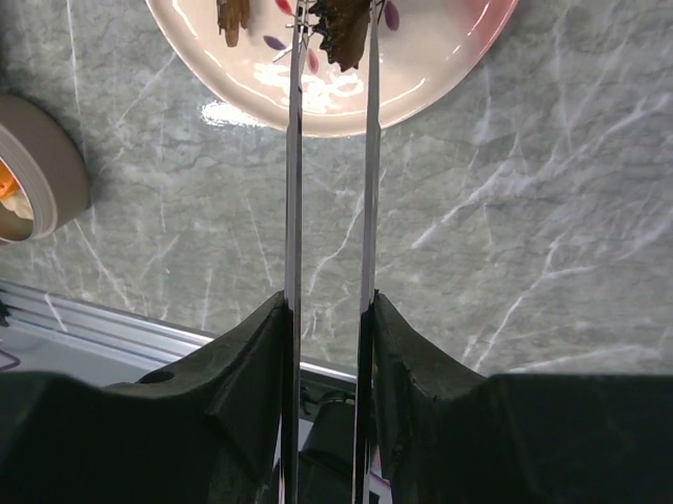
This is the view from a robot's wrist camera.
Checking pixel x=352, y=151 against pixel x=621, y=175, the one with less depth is pixel x=621, y=175.
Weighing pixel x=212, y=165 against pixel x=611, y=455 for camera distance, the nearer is pixel x=611, y=455.
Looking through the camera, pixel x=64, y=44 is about 11.3 inches away.
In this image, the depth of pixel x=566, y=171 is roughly 8.6 inches.
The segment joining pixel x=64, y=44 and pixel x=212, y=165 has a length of 5.1 inches.
